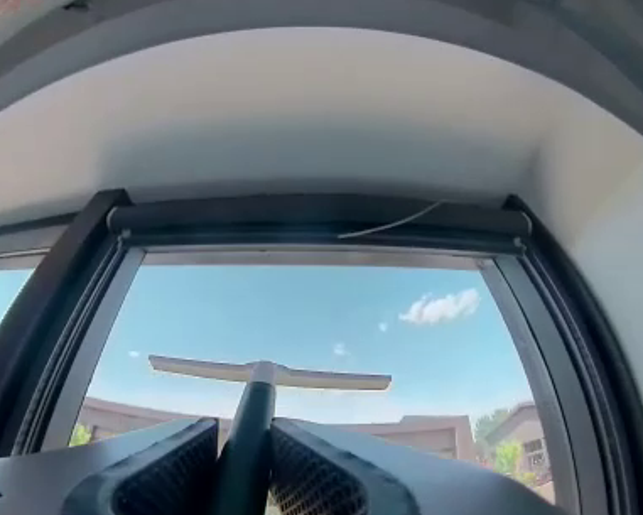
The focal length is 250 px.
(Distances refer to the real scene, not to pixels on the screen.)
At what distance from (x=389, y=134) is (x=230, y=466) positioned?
52.1 cm

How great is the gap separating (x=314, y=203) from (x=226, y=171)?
190mm

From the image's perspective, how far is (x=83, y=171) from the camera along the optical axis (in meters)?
0.39

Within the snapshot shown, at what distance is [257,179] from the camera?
0.49m

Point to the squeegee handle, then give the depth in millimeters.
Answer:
(233,492), 63 millimeters

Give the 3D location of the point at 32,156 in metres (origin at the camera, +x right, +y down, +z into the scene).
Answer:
(-0.610, -0.265, 0.323)

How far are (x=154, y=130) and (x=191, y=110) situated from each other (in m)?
0.08

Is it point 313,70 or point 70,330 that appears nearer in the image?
point 70,330

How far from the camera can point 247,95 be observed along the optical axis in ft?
1.26

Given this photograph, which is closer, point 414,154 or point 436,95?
point 436,95

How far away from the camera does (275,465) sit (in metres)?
0.08

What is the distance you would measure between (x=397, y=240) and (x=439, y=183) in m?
0.21

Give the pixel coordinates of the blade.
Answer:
(269, 372)

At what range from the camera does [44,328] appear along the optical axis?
0.21 metres

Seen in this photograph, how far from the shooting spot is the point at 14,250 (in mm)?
398

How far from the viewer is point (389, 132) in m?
0.47

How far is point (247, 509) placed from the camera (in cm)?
5.8

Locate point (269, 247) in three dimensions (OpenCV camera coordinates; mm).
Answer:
(-84, -18, 415)

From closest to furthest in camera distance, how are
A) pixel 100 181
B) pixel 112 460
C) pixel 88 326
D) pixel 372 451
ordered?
pixel 112 460, pixel 372 451, pixel 88 326, pixel 100 181
